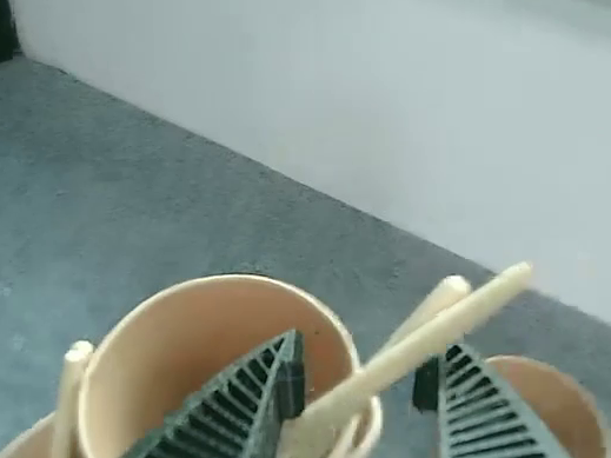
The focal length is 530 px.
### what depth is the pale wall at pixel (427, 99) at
42.3 cm.

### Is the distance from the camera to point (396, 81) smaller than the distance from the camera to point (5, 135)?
Yes.

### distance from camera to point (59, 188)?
45.9 cm.

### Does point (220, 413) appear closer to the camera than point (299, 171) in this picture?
Yes.

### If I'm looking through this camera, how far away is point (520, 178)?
41.7 cm.

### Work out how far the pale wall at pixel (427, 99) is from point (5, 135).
37.4 cm.

